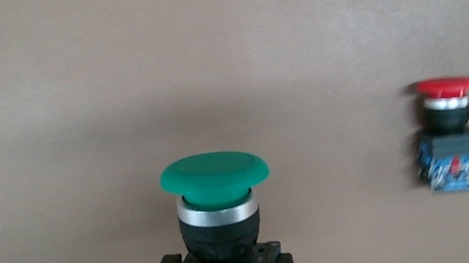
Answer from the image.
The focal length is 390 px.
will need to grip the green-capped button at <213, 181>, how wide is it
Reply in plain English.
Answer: The physical width of the green-capped button at <213, 181> comes out to 3.5 cm.
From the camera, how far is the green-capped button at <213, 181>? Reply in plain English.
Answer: From the viewpoint of this photo, the green-capped button at <213, 181> is 13.0 cm away.
